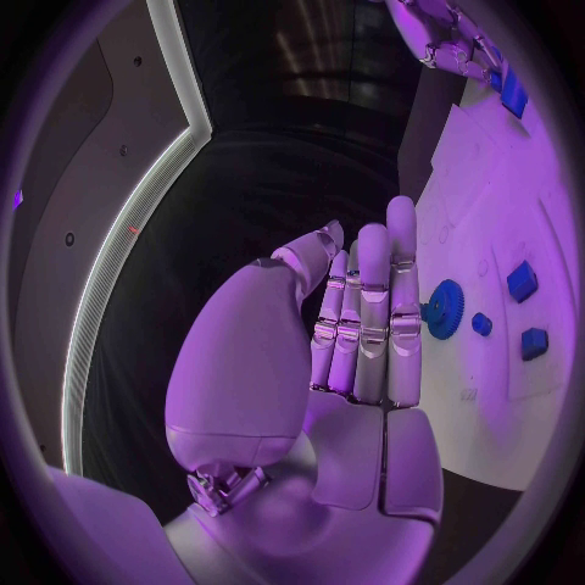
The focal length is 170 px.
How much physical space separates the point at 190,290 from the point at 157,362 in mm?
335

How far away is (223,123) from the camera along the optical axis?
96.9 centimetres

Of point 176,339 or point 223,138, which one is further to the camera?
point 223,138

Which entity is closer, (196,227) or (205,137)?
(196,227)

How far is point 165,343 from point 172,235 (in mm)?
490

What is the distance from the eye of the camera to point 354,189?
0.75 m

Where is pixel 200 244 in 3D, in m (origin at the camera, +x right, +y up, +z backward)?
(-0.478, 0.202, -0.747)

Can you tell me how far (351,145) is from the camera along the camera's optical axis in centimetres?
84.4

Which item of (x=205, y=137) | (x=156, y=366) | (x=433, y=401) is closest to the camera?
(x=433, y=401)

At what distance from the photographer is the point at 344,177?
77.5 cm

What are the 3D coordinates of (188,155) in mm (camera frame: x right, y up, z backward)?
(-806, 843, -932)

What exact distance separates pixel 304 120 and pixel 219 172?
2.013ft

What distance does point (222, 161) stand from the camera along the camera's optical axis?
90.4 centimetres

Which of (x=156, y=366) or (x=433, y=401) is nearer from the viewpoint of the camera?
(x=433, y=401)

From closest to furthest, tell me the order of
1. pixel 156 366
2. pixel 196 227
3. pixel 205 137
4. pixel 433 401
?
pixel 433 401, pixel 156 366, pixel 196 227, pixel 205 137

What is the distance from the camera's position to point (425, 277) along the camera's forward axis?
0.23 meters

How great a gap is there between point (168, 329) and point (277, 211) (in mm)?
694

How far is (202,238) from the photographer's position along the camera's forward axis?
2.476 feet

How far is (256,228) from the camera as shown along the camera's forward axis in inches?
29.05

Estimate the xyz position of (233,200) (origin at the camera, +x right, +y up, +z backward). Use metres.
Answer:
(-0.328, 0.401, -0.797)

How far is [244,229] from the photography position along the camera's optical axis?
2.434 ft

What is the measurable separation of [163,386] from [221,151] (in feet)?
3.97

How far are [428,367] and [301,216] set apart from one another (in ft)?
2.26
